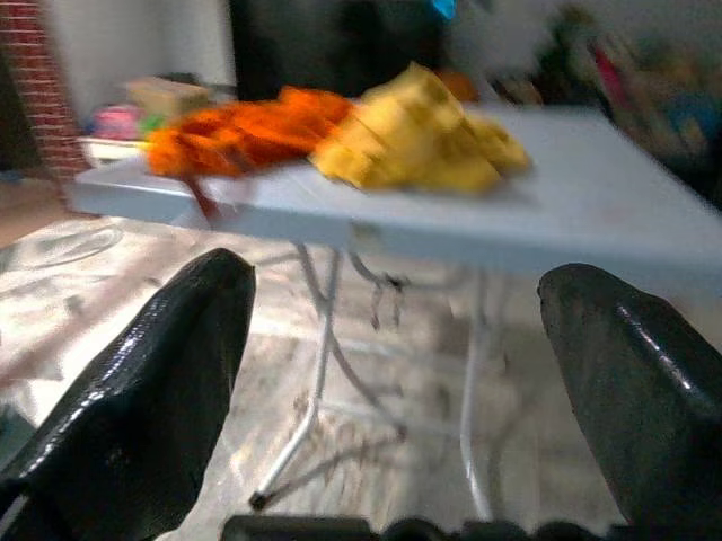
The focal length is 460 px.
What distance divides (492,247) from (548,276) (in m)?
0.35

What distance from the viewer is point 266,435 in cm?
110.5

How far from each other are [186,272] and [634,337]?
0.07m

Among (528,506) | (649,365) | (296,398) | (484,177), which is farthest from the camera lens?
(296,398)

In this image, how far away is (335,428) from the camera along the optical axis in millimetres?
1129

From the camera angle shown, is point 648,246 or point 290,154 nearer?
point 648,246

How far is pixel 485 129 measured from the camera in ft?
2.00

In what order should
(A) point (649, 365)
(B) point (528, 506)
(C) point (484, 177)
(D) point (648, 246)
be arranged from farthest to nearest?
1. (B) point (528, 506)
2. (C) point (484, 177)
3. (D) point (648, 246)
4. (A) point (649, 365)

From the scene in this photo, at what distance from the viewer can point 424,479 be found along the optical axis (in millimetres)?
1000

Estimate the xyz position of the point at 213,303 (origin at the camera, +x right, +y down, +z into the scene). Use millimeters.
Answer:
(-24, 6, 77)

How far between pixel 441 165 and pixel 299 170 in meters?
0.19

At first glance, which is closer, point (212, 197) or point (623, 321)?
point (623, 321)

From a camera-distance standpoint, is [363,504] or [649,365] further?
[363,504]

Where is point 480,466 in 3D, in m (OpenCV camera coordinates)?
(0.269, 0.452, 1.032)

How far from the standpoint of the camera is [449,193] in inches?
21.27

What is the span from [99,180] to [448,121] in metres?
0.41

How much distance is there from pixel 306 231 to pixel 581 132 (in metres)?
0.66

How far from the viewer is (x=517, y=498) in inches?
37.58

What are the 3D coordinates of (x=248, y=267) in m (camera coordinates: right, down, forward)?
(-0.023, 0.001, 0.094)

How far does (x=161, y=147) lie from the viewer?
0.56 m

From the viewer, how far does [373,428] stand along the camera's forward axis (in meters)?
1.13

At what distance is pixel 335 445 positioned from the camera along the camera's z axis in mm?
1085

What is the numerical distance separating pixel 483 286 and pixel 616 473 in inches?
33.02
